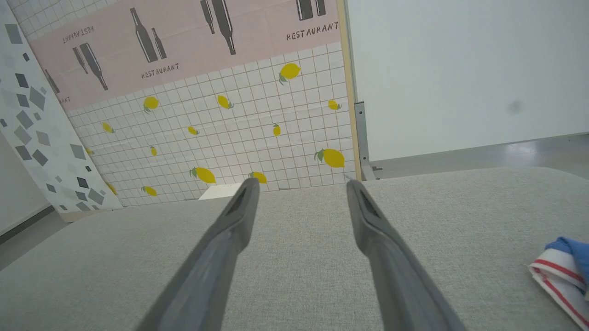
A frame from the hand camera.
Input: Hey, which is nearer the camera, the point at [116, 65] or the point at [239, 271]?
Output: the point at [239, 271]
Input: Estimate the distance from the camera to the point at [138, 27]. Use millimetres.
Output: 804 millimetres
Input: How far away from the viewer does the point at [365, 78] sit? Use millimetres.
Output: 951 millimetres
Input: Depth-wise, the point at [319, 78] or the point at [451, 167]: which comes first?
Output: the point at [319, 78]
